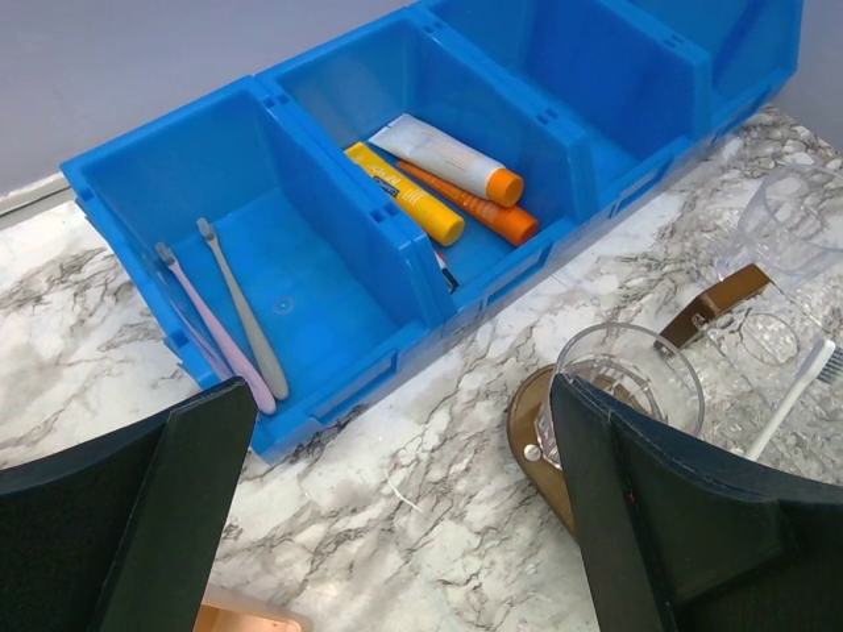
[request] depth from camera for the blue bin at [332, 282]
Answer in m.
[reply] 0.435 m
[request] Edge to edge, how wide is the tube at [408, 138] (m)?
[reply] 0.034 m
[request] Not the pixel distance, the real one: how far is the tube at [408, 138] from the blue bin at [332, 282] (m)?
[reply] 0.161 m
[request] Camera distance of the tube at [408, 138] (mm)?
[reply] 486 mm
